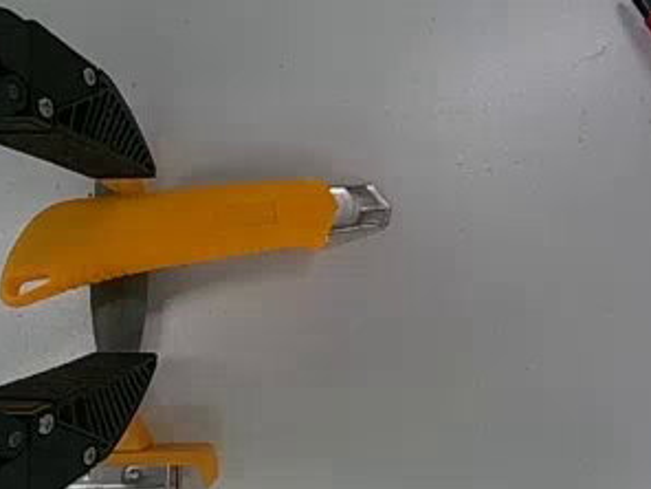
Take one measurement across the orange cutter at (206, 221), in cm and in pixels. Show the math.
Actual span ≈ 14.7 cm
Edges: (7, 260), (374, 189)
Apparent span = sqrt((374 - 7)^2 + (260 - 189)^2) = 374 px
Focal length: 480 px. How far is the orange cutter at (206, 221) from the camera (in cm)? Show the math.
Depth = focal length * actual span / apparent span = 480 * 14.7 / 374 = 18.9 cm
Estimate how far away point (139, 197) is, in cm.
18.2
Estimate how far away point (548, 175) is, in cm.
21.8
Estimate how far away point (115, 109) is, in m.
0.153
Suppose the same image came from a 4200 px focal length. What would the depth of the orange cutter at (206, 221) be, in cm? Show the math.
Depth = focal length * actual span / apparent span = 4200 * 14.7 / 374 = 165.1 cm
